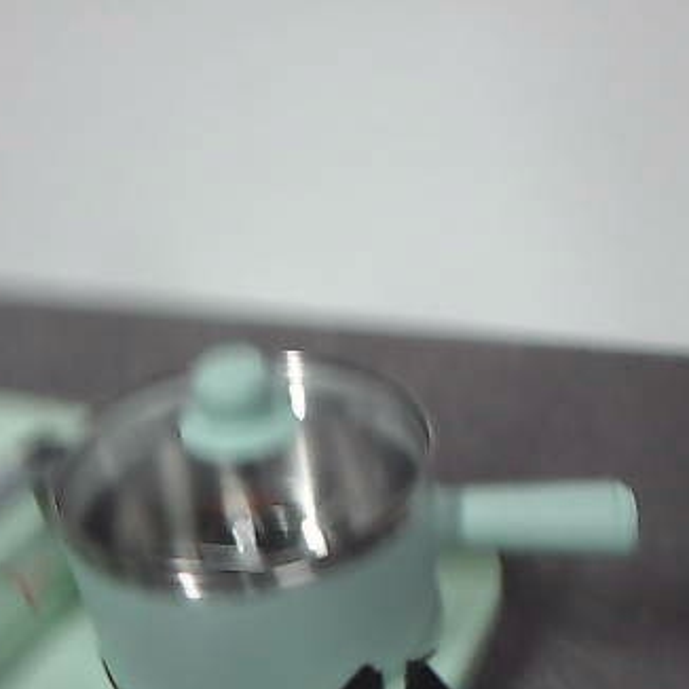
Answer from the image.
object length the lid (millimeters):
151
